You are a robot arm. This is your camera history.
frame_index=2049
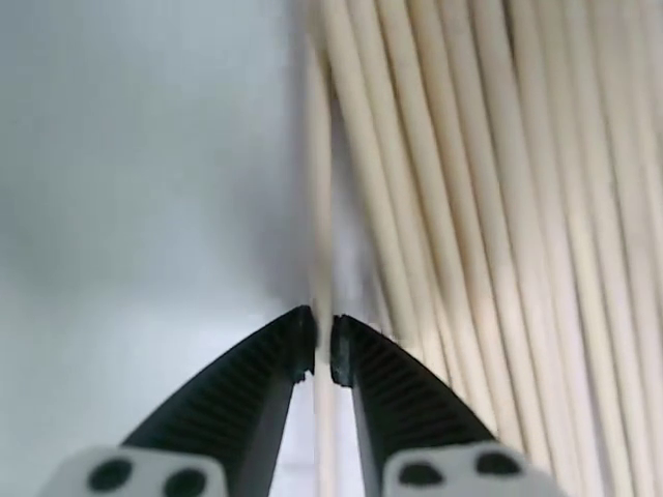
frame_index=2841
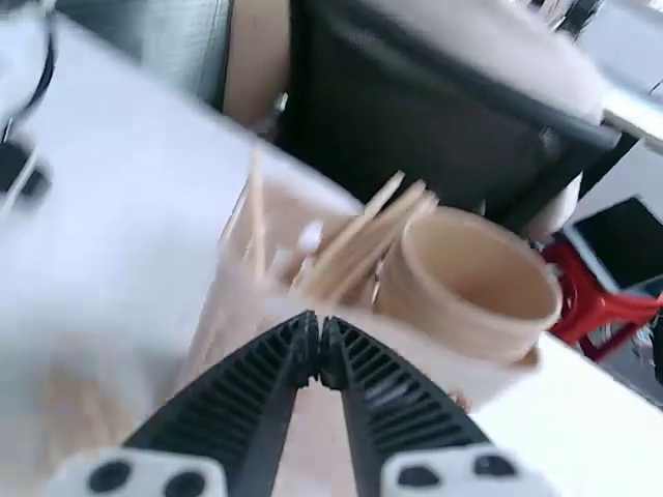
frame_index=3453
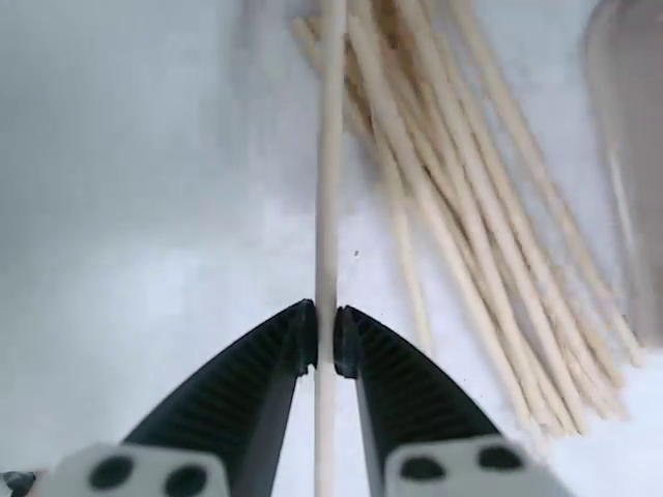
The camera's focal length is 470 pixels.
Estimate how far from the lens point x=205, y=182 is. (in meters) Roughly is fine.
0.16 meters
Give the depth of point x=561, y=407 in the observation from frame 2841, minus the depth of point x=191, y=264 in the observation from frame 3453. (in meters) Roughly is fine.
0.27 meters
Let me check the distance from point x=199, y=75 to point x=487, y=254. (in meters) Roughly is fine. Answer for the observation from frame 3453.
0.12 meters
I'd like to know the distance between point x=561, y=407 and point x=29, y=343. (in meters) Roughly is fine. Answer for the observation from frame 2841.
0.44 meters
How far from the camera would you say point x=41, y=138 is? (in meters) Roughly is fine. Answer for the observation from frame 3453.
0.15 meters
